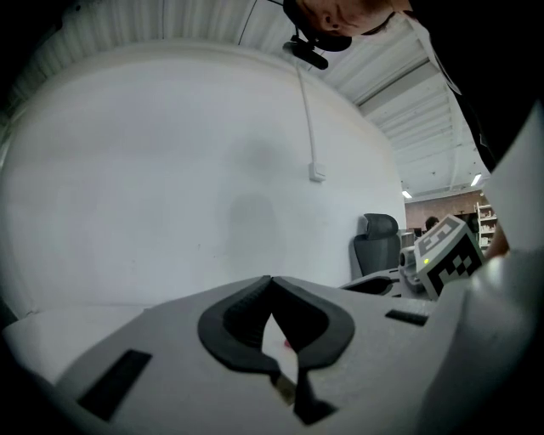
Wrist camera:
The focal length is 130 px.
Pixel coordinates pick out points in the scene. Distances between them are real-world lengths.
- Distance of point 388,180 relative to point 155,240?
- 210.0 cm
- I need to know if point 386,203 is closer than 300 cm to the camera.
- Yes
- From point 331,192, how far is point 386,203?
- 93.7 cm
- Can you tell how far point 331,192 is from the camera?
- 69.6 cm
